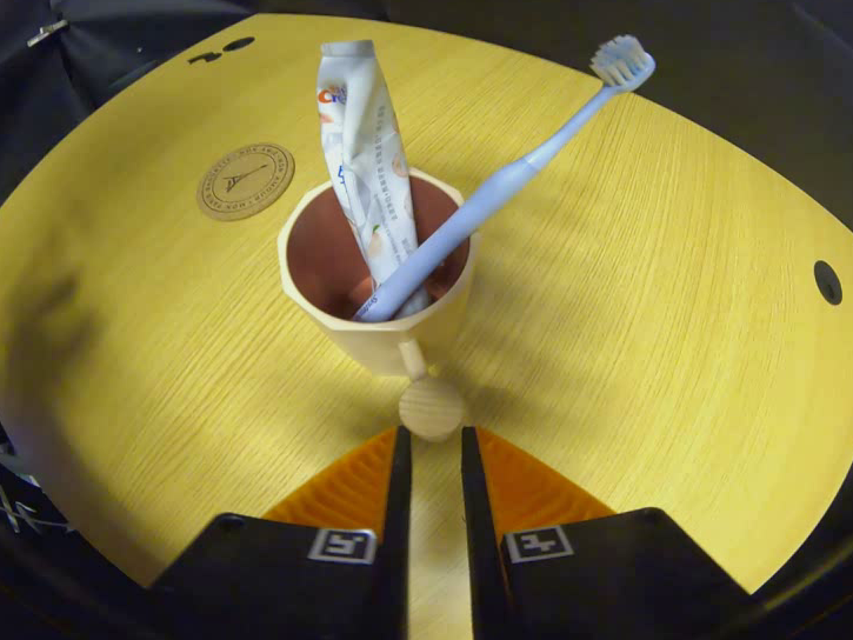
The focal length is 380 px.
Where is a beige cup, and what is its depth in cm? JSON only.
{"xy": [326, 275], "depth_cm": 17.6}
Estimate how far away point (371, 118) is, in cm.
11.8
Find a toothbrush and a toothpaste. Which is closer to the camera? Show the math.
Toothbrush: pixel (624, 66), depth ≈ 8.2 cm
Toothpaste: pixel (358, 117), depth ≈ 11.4 cm
Compare the depths: 8.2 < 11.4
Answer: toothbrush
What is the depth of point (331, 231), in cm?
16.8
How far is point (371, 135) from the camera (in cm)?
12.2
